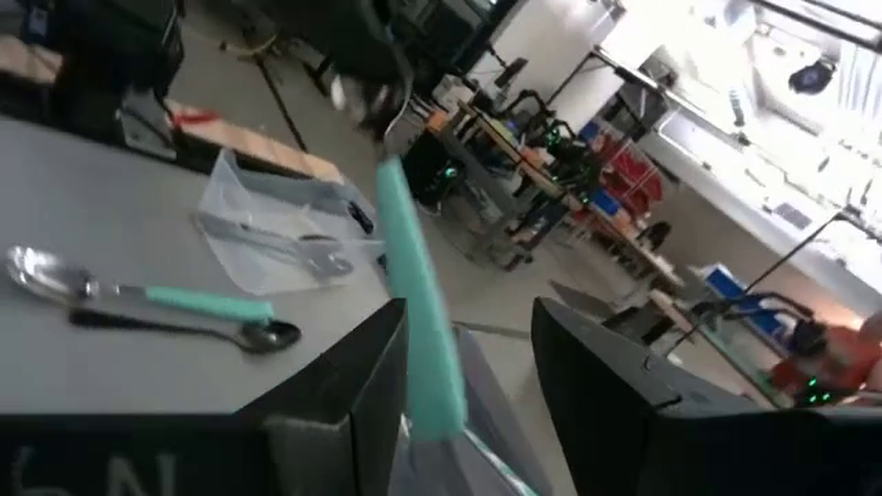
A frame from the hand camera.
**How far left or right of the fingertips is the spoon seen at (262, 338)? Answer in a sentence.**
With respect to the gripper tips, the lateral displacement of the spoon seen at (262, 338) is 164 millimeters left.

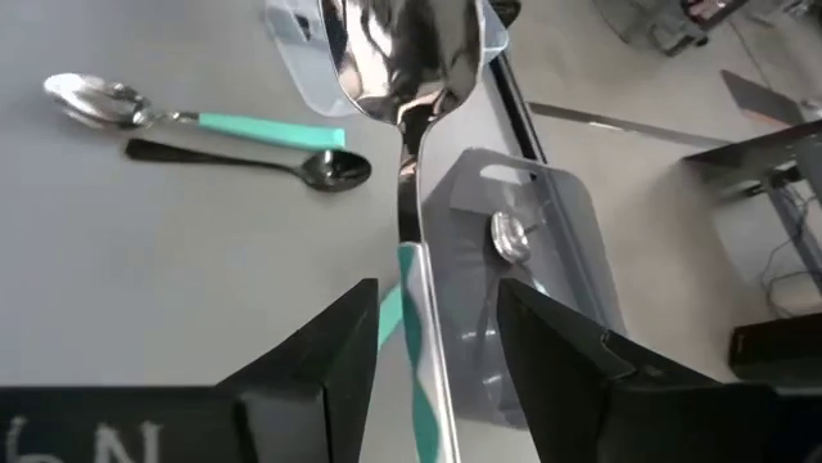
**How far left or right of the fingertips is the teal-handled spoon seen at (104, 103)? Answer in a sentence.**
With respect to the gripper tips, the lateral displacement of the teal-handled spoon seen at (104, 103) is 207 millimeters left.

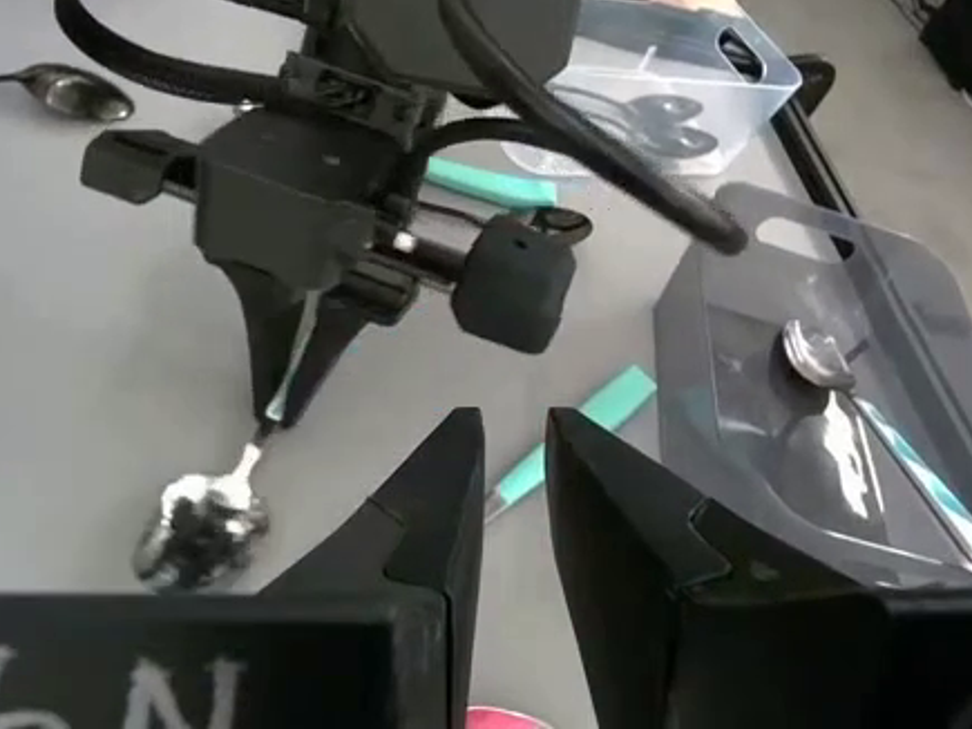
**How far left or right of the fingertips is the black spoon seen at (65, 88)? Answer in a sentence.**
With respect to the gripper tips, the lateral displacement of the black spoon seen at (65, 88) is 225 millimeters left.

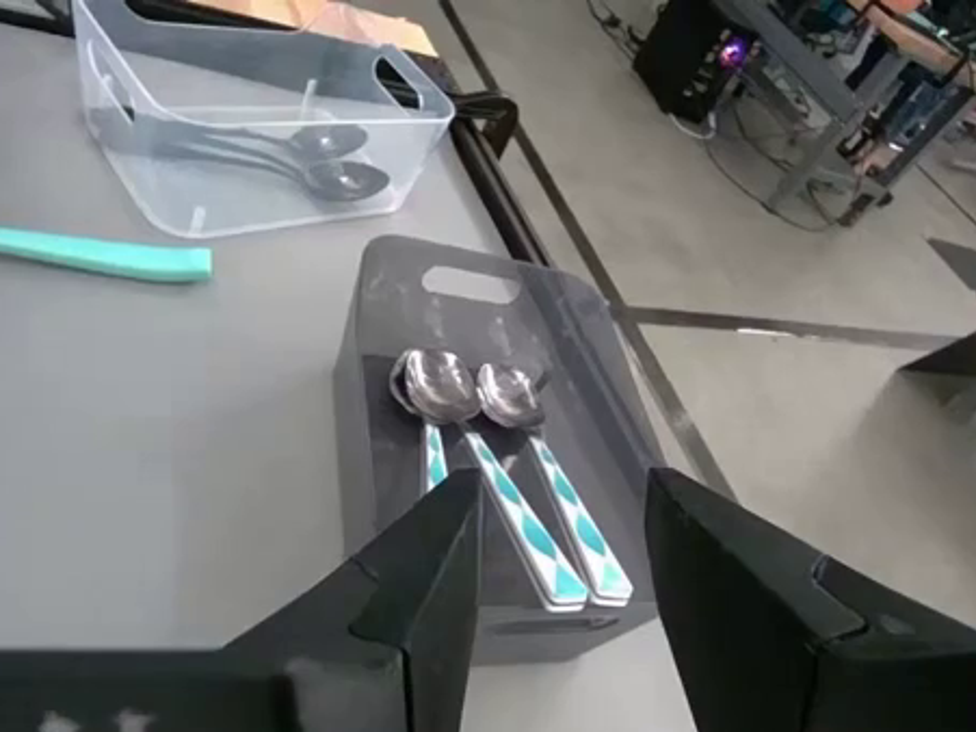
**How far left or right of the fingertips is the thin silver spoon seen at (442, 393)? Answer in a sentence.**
With respect to the gripper tips, the lateral displacement of the thin silver spoon seen at (442, 393) is 49 millimeters left.

